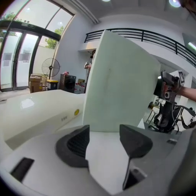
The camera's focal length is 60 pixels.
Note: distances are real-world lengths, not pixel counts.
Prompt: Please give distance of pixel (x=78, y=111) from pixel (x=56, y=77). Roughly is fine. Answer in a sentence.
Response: That's roughly 3.16 m.

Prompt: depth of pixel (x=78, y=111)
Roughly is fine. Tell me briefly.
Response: Around 0.25 m.

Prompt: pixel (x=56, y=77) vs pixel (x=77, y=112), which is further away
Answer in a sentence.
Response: Pixel (x=56, y=77) is further away.

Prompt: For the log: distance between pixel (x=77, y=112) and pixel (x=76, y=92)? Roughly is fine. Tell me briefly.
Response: About 2.90 m.

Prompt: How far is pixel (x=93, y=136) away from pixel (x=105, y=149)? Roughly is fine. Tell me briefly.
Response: Roughly 0.06 m in a straight line.

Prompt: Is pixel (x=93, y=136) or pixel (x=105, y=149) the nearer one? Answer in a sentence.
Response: Pixel (x=105, y=149) is closest.

